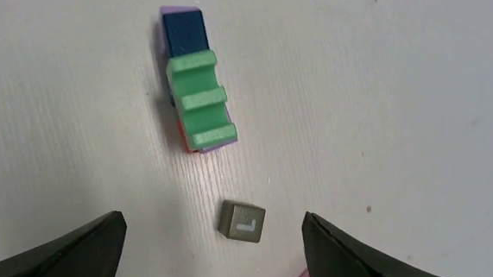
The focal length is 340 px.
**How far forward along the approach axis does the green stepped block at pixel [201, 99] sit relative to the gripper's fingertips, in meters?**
~0.098 meters

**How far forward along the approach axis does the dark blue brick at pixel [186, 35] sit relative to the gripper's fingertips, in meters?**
~0.153 meters

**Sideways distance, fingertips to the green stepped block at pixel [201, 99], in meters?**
0.011 meters to the left

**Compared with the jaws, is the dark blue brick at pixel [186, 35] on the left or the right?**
Left

